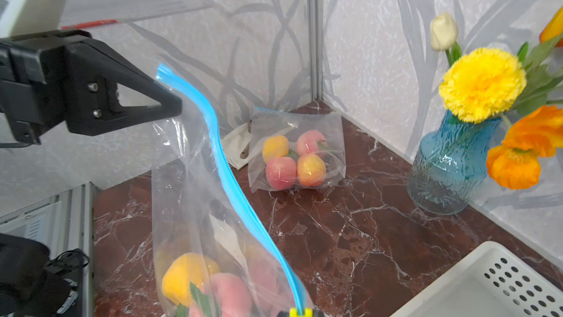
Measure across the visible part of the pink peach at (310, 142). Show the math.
Actual size ≈ 7.3 cm
Endpoints: (296, 144), (326, 140)
Apparent size = √((326 - 296)² + (144 - 140)²) = 30 px
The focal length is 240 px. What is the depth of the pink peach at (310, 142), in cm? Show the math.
Depth = focal length × actual size / apparent size = 240 × 7.3 / 30 = 58.4 cm
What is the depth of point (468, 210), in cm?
48.5
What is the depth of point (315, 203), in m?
0.53
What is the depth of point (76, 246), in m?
0.50
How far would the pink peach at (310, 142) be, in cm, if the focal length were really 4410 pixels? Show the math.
Depth = focal length × actual size / apparent size = 4410 × 7.3 / 30 = 1073.1 cm
